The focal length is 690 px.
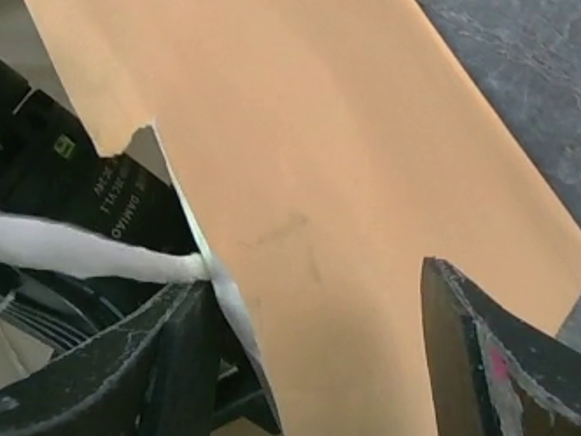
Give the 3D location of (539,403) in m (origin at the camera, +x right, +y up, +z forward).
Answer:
(0.026, -0.020, 0.072)

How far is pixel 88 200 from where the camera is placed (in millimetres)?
180

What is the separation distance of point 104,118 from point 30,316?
0.206ft

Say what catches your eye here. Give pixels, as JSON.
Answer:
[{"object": "paper bag", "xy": [300, 109]}]

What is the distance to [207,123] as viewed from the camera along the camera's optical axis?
0.166 metres

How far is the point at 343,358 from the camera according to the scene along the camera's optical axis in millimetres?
170

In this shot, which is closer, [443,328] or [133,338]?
[133,338]

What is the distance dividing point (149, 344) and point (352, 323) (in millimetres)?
86

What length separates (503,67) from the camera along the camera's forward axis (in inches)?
14.90

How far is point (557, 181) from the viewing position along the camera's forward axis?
1.213 feet

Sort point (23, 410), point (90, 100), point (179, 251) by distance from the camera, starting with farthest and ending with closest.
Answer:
point (179, 251) > point (90, 100) > point (23, 410)

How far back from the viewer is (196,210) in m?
0.151

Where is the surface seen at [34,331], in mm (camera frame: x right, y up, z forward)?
(-67, -30, 185)

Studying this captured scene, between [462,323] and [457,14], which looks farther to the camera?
[457,14]

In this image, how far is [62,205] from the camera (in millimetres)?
175

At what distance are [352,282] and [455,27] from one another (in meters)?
0.252

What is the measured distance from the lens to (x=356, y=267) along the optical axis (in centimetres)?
18.9

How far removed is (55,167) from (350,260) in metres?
0.081
